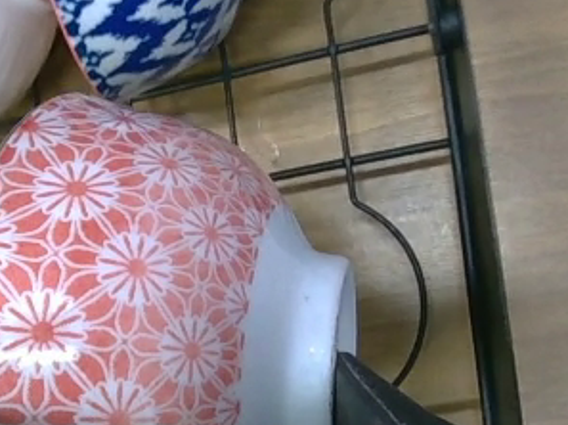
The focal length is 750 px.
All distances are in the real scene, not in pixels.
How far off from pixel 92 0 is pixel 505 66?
0.141 metres

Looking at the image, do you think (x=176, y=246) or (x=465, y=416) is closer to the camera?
(x=176, y=246)

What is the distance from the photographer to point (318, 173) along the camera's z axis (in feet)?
0.806

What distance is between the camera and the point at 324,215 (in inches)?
10.46

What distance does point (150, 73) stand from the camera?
0.212 meters

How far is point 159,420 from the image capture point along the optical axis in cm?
11.4

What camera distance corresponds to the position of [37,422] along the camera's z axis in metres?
0.108

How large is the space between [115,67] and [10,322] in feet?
0.350

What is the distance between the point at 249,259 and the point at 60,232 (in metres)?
0.033

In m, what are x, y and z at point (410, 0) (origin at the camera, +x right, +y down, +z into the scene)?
(0.042, -0.071, 0.268)

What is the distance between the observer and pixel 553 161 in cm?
25.4

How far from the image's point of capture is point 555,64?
257 millimetres

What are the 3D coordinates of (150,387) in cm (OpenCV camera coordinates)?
(-2.1, 2.7, 11.4)

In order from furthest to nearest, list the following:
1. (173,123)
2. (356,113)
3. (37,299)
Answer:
1. (356,113)
2. (173,123)
3. (37,299)

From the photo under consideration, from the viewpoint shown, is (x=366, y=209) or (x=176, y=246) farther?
(x=366, y=209)

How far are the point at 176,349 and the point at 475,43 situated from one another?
0.183 metres

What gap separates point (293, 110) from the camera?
0.892 feet

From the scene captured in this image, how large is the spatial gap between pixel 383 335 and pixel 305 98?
87 mm

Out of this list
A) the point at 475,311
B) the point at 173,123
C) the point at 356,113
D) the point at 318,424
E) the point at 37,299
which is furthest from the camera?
the point at 356,113

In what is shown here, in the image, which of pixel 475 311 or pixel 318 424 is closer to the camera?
pixel 318 424

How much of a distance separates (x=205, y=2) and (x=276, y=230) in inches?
3.34

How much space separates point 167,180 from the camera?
133 mm

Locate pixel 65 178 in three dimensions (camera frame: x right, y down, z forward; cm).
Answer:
(-3.7, -0.6, 12.6)
